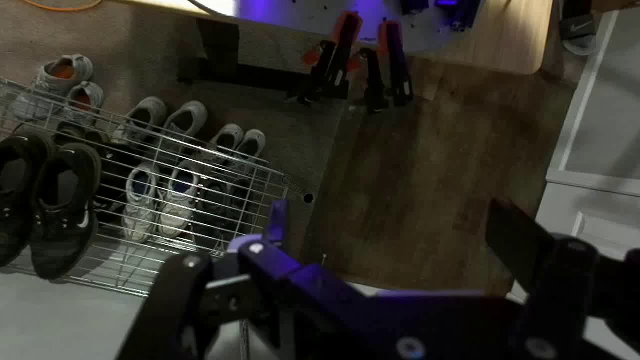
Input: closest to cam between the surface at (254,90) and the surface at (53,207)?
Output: the surface at (53,207)
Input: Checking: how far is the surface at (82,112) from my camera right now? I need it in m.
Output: 1.26 m
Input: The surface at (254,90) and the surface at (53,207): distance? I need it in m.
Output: 0.93 m
